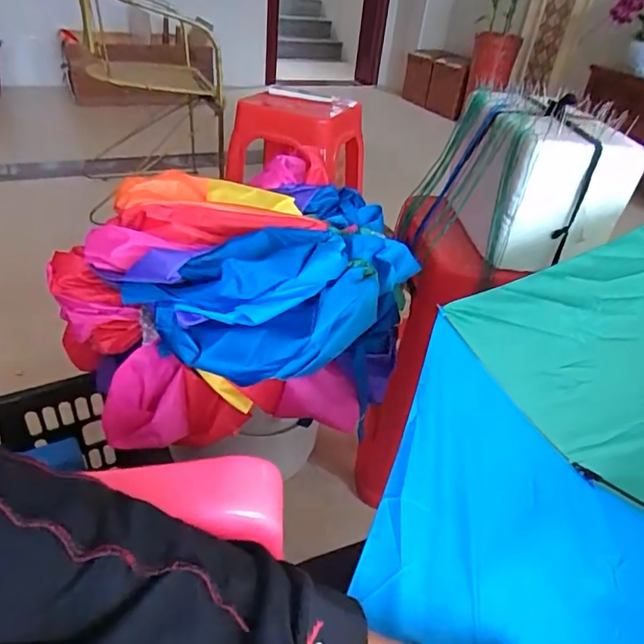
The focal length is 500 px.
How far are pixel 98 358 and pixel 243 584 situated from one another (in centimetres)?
53.7

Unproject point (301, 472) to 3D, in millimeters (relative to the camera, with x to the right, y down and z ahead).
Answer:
(-39, 291, 970)

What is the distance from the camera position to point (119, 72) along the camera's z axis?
1.458 metres

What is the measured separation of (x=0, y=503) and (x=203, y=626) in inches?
5.07

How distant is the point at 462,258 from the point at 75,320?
1.765 ft

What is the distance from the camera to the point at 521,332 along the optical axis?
1.662 ft

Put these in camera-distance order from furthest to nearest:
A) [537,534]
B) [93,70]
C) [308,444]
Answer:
[93,70], [308,444], [537,534]

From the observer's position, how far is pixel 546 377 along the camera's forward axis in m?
0.509

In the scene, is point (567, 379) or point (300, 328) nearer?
point (567, 379)

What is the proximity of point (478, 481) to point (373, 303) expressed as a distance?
0.275 meters

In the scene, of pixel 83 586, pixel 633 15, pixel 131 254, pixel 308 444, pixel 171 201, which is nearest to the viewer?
pixel 83 586

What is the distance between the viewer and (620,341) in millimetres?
526

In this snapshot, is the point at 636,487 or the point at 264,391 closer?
the point at 636,487

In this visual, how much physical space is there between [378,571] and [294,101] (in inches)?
49.76

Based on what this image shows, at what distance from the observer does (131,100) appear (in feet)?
7.957

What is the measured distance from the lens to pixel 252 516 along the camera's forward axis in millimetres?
345

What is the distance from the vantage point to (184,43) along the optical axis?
2.457 metres

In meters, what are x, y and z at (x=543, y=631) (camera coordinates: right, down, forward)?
(0.173, 0.242, 0.391)

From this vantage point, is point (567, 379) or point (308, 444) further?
point (308, 444)

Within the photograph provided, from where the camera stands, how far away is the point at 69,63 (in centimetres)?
234.6

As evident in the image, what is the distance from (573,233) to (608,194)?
6.2 cm

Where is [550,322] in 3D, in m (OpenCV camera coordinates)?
(0.234, 0.000, 0.512)

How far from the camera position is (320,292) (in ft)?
2.090
